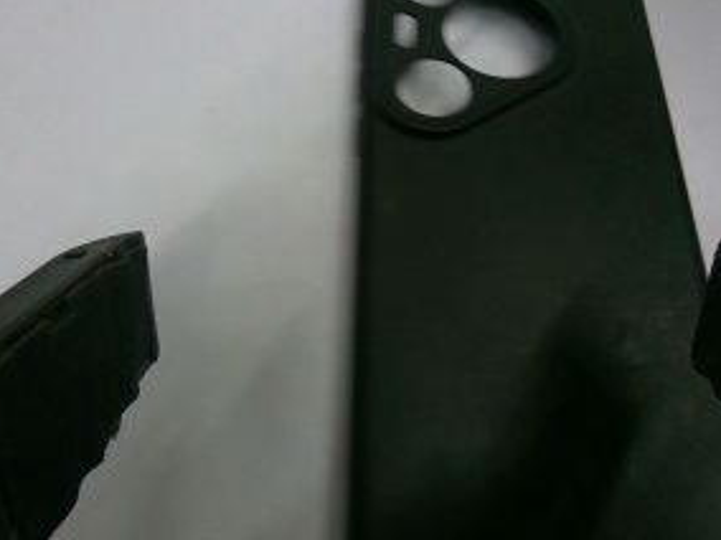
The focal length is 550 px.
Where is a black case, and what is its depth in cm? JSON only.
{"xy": [542, 429], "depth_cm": 10.9}
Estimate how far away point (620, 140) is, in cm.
13.3
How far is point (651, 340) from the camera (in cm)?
11.6
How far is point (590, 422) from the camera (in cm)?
11.0
